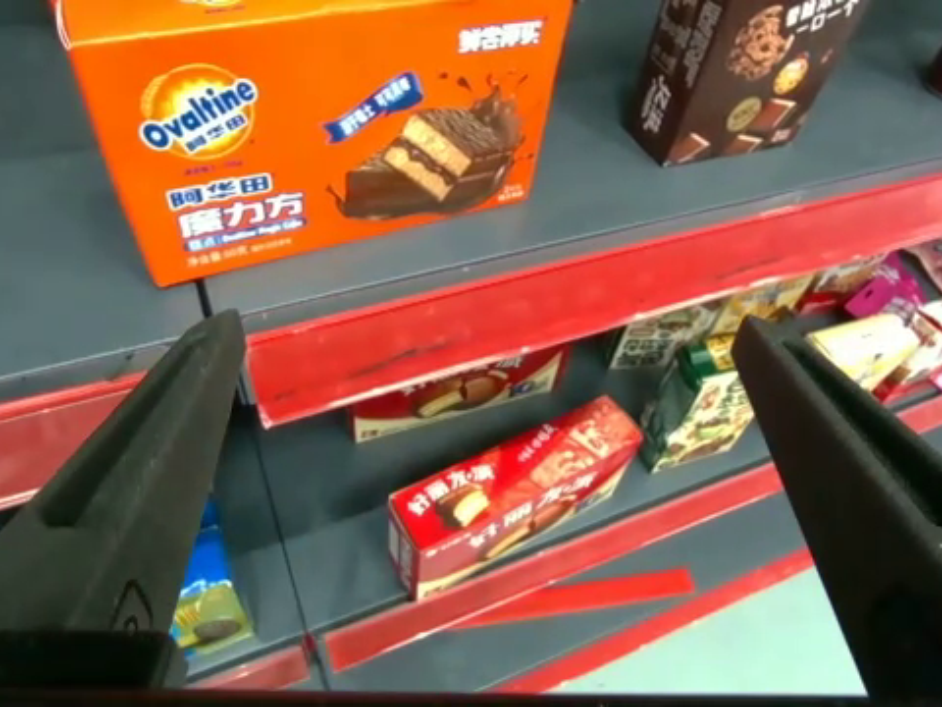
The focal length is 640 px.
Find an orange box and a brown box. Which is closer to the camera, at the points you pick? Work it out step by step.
Orange box: pixel (314, 124), depth ≈ 23.1 cm
Brown box: pixel (740, 52), depth ≈ 29.2 cm
Depths: 23.1 < 29.2
Answer: orange box
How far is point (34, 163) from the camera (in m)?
0.30
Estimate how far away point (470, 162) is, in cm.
27.0
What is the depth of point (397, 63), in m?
0.23
